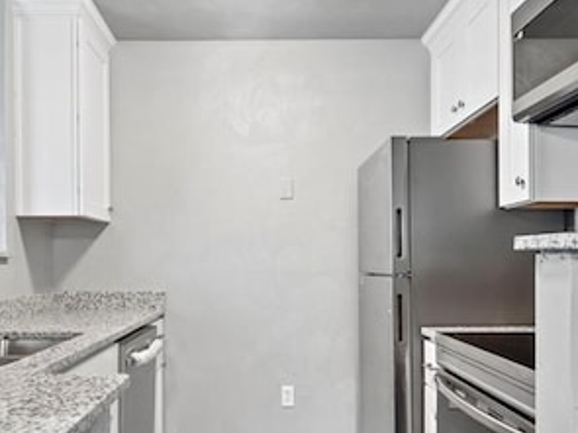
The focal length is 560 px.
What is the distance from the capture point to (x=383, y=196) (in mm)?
2433

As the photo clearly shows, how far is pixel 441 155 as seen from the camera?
7.59ft

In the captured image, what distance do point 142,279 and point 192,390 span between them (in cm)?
68

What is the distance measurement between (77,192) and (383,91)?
1718 millimetres

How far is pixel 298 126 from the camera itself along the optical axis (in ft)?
10.4

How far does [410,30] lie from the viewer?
10.3 ft

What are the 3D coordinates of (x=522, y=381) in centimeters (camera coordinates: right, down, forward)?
(53, 38, 131)

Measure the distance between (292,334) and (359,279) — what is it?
1.56ft

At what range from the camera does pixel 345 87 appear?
10.6 ft

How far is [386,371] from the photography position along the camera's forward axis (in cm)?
240

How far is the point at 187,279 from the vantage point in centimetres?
308

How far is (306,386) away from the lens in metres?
3.04

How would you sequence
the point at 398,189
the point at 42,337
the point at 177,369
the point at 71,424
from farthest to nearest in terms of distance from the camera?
the point at 177,369, the point at 398,189, the point at 42,337, the point at 71,424

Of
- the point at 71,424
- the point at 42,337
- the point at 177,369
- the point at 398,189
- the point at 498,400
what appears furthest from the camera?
the point at 177,369

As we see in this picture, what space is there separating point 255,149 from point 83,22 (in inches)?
41.7

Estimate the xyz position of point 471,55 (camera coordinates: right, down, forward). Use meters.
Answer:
(0.79, -0.69, 2.64)

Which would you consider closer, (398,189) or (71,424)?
(71,424)

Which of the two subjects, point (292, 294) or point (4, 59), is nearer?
point (4, 59)

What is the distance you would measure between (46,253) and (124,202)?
0.50 meters

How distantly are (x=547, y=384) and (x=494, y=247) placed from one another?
1195 mm

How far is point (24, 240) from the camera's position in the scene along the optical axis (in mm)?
2717

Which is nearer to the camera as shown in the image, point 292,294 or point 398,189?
point 398,189

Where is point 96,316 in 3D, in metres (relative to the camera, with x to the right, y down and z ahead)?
(-0.88, 0.46, 2.49)
